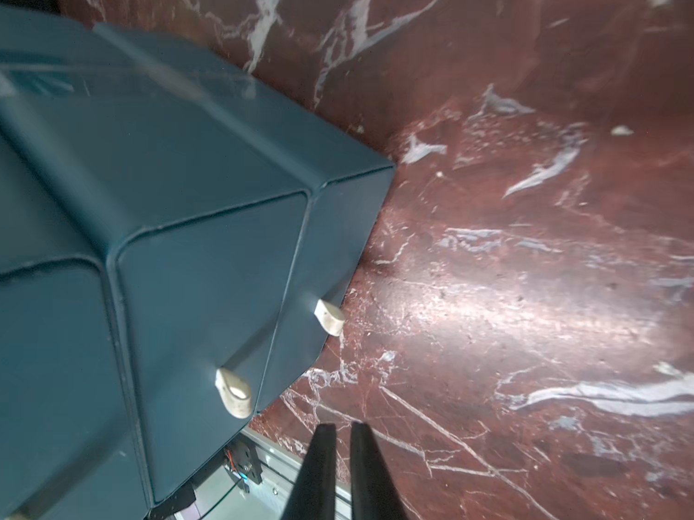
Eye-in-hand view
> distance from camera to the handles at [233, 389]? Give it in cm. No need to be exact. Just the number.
14
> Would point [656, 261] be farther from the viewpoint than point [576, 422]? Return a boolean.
False
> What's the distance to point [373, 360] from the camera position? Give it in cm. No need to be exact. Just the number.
25
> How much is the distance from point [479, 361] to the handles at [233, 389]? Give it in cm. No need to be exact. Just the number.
14
